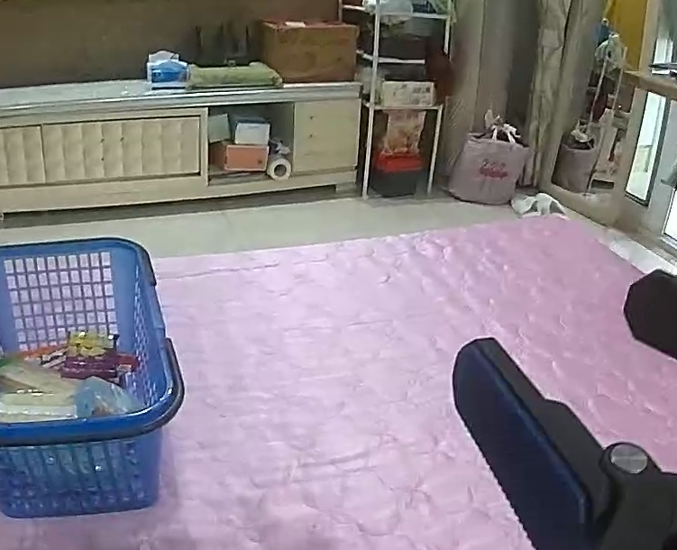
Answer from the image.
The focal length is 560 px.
How far does pixel (473, 380) lie from the point of view of this shot in meters? No need to be exact.
=> 0.1
Camera distance of pixel (443, 201) in meters? No need to be exact.
=> 2.1
What's the z-distance of pixel (485, 13) from the camera in meters? No need to be exact.
=> 1.9
Tell me the distance between pixel (240, 204) and pixel (551, 26). In meters, please. No need to be exact.
=> 1.4
what is distance of pixel (507, 160) to the camera
In meters, please. No need to be exact.
=> 2.0
For the log: distance between pixel (485, 13) and pixel (507, 160) in meters? No need to be exact.
=> 0.5
